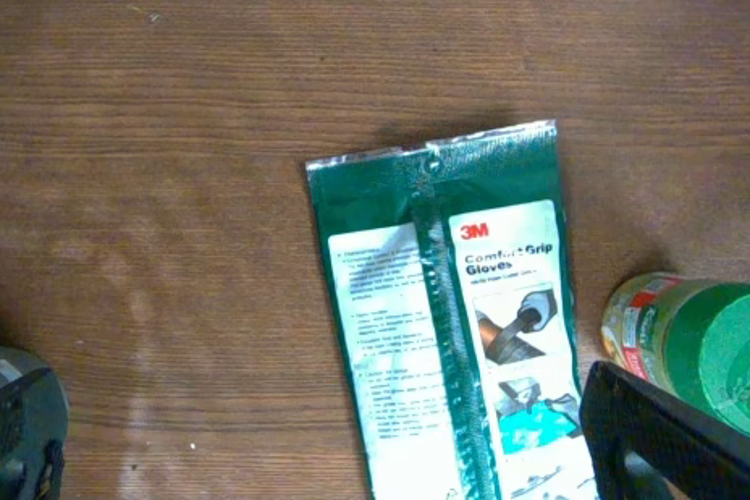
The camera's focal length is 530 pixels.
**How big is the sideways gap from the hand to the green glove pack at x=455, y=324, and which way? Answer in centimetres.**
7.2 to the right

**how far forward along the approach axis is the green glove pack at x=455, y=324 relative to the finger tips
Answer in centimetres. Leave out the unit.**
16.5

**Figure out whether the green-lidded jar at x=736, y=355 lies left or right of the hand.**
right

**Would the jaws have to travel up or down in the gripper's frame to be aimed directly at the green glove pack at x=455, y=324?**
down

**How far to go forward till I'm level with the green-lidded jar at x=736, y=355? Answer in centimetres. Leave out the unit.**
10.6

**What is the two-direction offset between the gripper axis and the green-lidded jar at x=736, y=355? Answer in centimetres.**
18.0 to the right / 8.5 down

